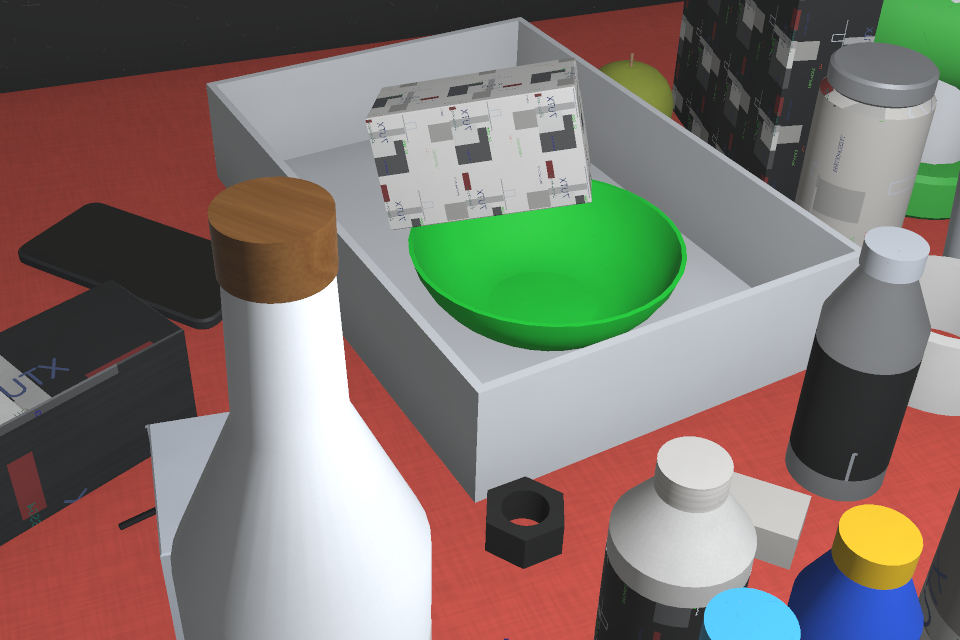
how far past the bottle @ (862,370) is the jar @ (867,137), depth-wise The jar @ (867,137) is farther by 135 mm.
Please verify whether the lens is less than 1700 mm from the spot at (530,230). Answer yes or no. yes
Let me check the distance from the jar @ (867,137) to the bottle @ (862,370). roughly 195 mm
